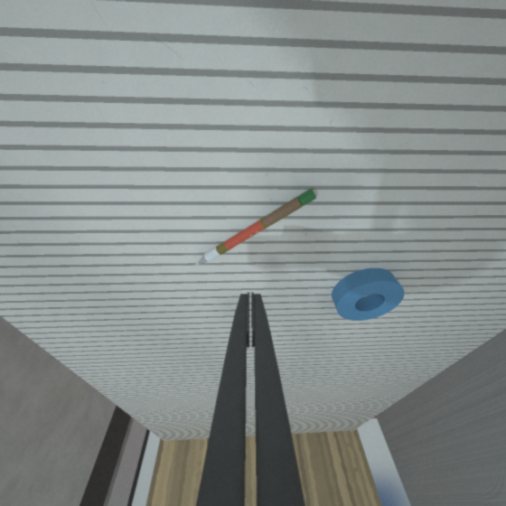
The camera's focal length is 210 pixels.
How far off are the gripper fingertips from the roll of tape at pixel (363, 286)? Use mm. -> 151 mm.
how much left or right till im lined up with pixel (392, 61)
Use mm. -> 81 mm right.
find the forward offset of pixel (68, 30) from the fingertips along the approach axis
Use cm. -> 8.1 cm.
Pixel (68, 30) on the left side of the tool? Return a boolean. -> True
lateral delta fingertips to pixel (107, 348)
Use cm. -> 21.1 cm left.
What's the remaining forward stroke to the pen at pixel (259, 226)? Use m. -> 0.075 m.
